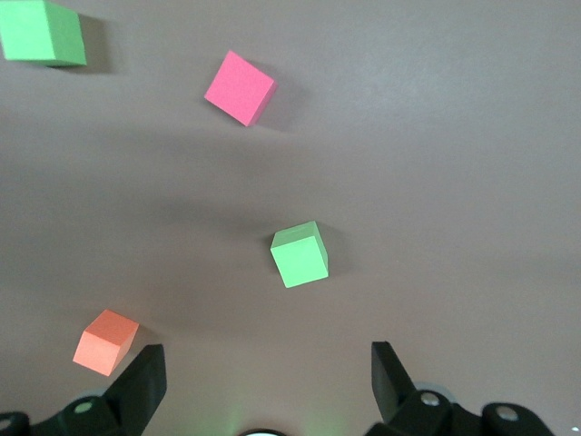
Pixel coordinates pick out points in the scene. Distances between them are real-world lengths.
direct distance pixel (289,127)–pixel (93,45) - 27.4 cm.
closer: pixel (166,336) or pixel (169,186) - Pixel (169,186).
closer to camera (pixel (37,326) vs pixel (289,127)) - Pixel (289,127).
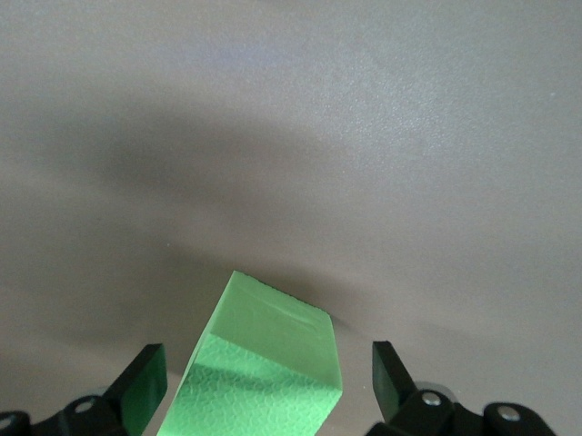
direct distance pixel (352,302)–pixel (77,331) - 15.4 cm.
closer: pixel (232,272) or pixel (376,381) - Pixel (376,381).
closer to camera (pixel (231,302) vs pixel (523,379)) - Pixel (231,302).
